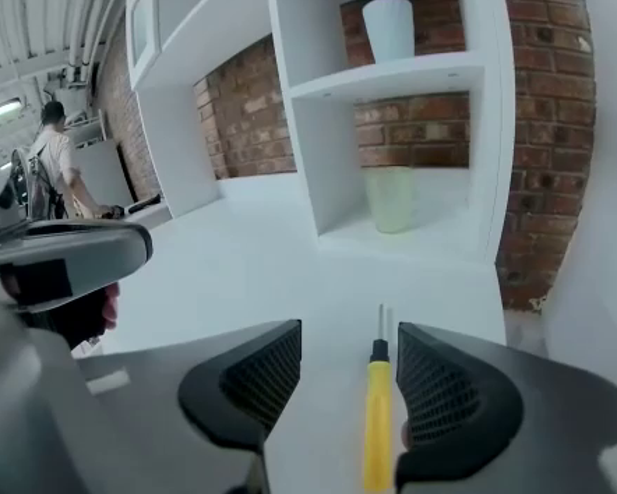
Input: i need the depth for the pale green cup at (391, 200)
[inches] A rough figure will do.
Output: roughly 12 inches
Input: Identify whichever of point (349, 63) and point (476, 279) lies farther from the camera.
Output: point (349, 63)
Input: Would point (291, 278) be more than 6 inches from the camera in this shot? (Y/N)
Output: Y
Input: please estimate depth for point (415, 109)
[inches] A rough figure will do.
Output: roughly 16 inches
